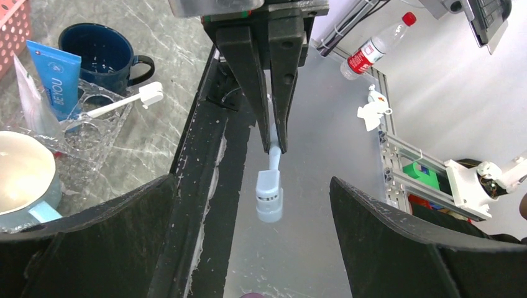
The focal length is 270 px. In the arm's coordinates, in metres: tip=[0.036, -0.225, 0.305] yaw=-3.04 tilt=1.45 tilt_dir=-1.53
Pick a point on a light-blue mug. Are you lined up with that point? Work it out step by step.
Light-blue mug: at (30, 182)
Spot straight below the gripper: (159, 258)
Error right in the image ≈ -0.160 m
Error up in the image ≈ 0.057 m
Image right, in the arm's axes = (cos(yaw), sin(yaw)) = (cos(-3.04), sin(-3.04)) = (-0.995, -0.101)
Image up, in the arm's axes = (-sin(yaw), cos(yaw)) = (0.101, -0.995)
Move = error right × image right + error up × image up = -0.160 × (-0.995, -0.101) + 0.057 × (0.101, -0.995) = (0.165, -0.041) m
New position = tip + move = (0.036, -0.225) + (0.165, -0.041) = (0.201, -0.266) m
Length of the move = √(0.165² + (-0.041)²) = 0.170 m
Lined up (within 0.02 m)? 0.170 ≥ 0.02, so no
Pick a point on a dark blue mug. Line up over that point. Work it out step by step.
Dark blue mug: at (88, 40)
Spot straight below the gripper: (159, 258)
Error right in the image ≈ -0.171 m
Error up in the image ≈ 0.277 m
Image right, in the arm's axes = (cos(yaw), sin(yaw)) = (cos(-3.04), sin(-3.04)) = (-0.995, -0.101)
Image up, in the arm's axes = (-sin(yaw), cos(yaw)) = (0.101, -0.995)
Move = error right × image right + error up × image up = -0.171 × (-0.995, -0.101) + 0.277 × (0.101, -0.995) = (0.198, -0.258) m
New position = tip + move = (0.036, -0.225) + (0.198, -0.258) = (0.234, -0.483) m
Length of the move = √(0.198² + (-0.258)²) = 0.325 m
Lined up before moving (within 0.02 m)? 0.325 ≥ 0.02, so no
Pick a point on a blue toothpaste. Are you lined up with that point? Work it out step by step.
Blue toothpaste: at (57, 64)
Spot straight below the gripper: (159, 258)
Error right in the image ≈ -0.161 m
Error up in the image ≈ 0.158 m
Image right, in the arm's axes = (cos(yaw), sin(yaw)) = (cos(-3.04), sin(-3.04)) = (-0.995, -0.101)
Image up, in the arm's axes = (-sin(yaw), cos(yaw)) = (0.101, -0.995)
Move = error right × image right + error up × image up = -0.161 × (-0.995, -0.101) + 0.158 × (0.101, -0.995) = (0.176, -0.141) m
New position = tip + move = (0.036, -0.225) + (0.176, -0.141) = (0.212, -0.366) m
Length of the move = √(0.176² + (-0.141)²) = 0.226 m
Lined up (within 0.02 m)? 0.226 ≥ 0.02, so no
